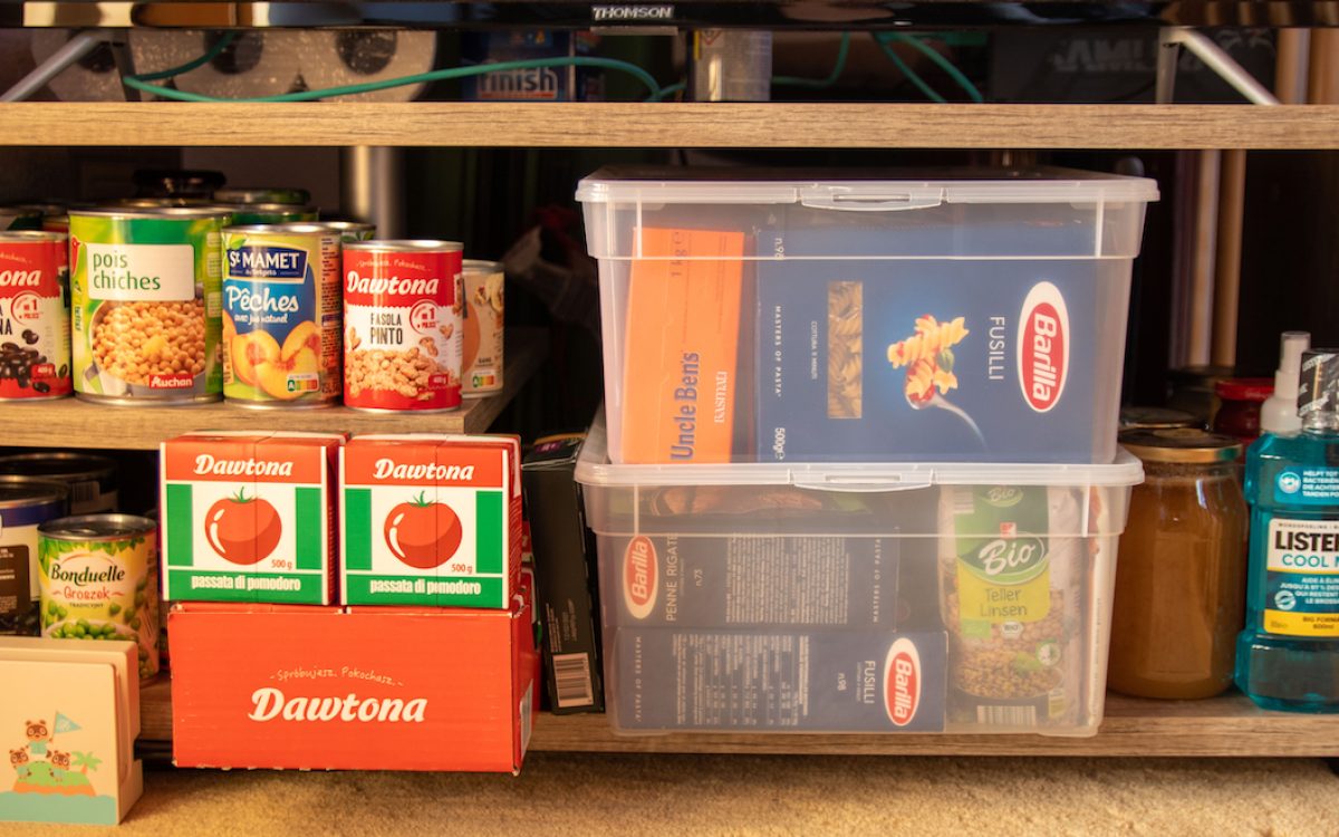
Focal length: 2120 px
**What's the span of the plastic box lid seen at (858, 186) along its longest direction? Use m. Tell me briefly.**
Roughly 0.33 m at its longest.

**What is the real-world size of the blue pasta box seen at (936, 350) at its longest? Use m. Tell me briefly.**
0.21 m or so.

**Grasp planning: width of the blue pasta box seen at (936, 350)? Use m. Tell me briefly.**
0.13 m, roughly.

**What is the maximum extent of the red dawtona cardboard box seen at (353, 688)? Use m. Tell me briefly.**
Approximately 0.20 m.

**Need depth of the red dawtona cardboard box seen at (353, 688) from the camera. Use m. Tell me briefly.**
That's 1.17 m.

